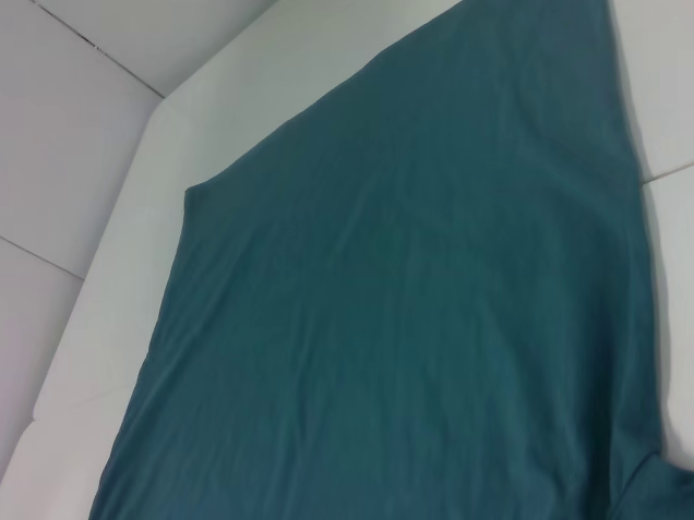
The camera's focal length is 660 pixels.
If you stretched a string from the surface at x=614, y=318 straight to the grey tiled floor seen at x=62, y=129, how long would it be? Answer in millimeters.

About 936 millimetres.

The grey tiled floor seen at x=62, y=129 is it farther from camera than the surface at x=614, y=318? Answer yes or no.

Yes.

Which one is farther, camera-wise: the surface at x=379, y=394 or the surface at x=244, y=59?

The surface at x=244, y=59.

Quick check: how far is the surface at x=145, y=377 from the surface at x=379, y=394? Answer in millimeters.

About 325 millimetres.

